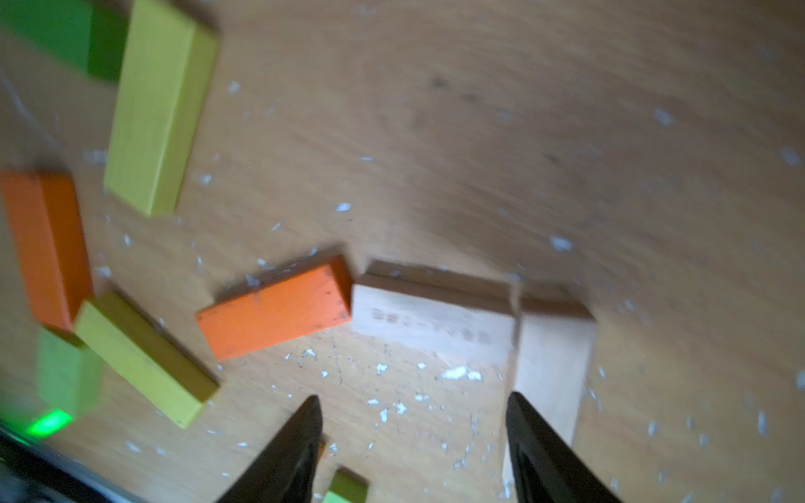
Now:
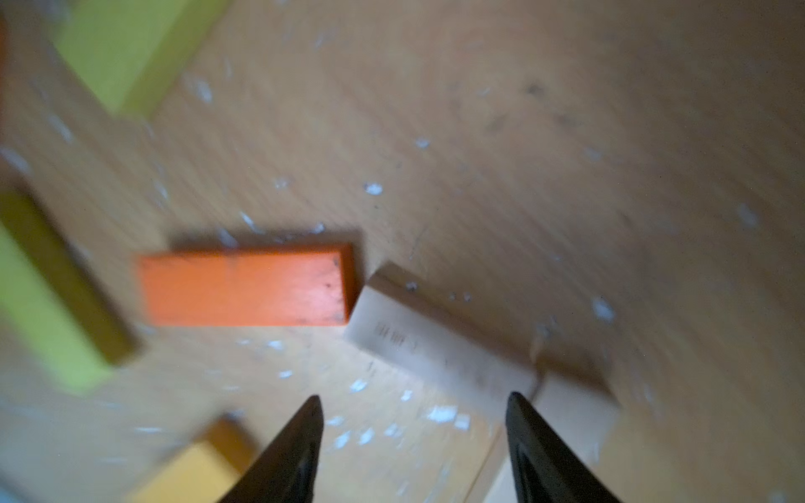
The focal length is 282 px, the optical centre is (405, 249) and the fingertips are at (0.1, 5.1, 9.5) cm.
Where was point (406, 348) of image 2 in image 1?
[403, 325]
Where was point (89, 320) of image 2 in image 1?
[178, 371]
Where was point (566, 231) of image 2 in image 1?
[504, 187]
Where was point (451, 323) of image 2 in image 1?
[433, 294]
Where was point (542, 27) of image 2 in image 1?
[429, 31]
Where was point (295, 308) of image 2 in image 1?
[310, 317]
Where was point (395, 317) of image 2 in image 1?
[385, 302]
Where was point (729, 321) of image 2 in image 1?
[681, 215]
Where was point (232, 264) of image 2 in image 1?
[256, 298]
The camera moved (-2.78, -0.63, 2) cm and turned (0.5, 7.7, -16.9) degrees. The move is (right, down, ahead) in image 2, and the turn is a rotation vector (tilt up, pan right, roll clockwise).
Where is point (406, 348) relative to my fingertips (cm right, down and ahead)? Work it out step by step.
Same point in image 1: (403, 325)
Lens distortion: small
Without the rotation = (403, 325) rotated by (-0.5, -7.7, 16.9) degrees = (342, 319)
Parallax in x = 342 - 406 = -64 px
Pixels from centre = 342 - 405 = -63 px
Depth = (focal length · move right - pixels from centre · move ahead) / parallax = (282 · (-2.78) - (-63) · 2) / (-64) = (-783.96 - (-126)) / (-64) = -657.96 / (-64) = 10.3 cm
Right of the camera ≈ 0.1 cm
Down from the camera ≈ 3.4 cm
From the fingertips = (right, down, depth) - fingertips = (0.1, 3.4, 10.3) - (0.1, 5.1, 9.5) = (0.0, -1.7, 0.8) cm
Between the fingers? maybe
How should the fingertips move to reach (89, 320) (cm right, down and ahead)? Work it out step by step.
Same point in image 1: (178, 371)
Lens distortion: small, but non-square pixels can throw off triangulation
Depth by eye ≈ 12.2 cm
Right of the camera ≈ -13.7 cm
Down from the camera ≈ 2.9 cm
From the fingertips = (right, down, depth) - fingertips = (-13.7, 2.9, 12.2) - (0.1, 5.1, 9.5) = (-13.8, -2.2, 2.7) cm
Between the fingers? no
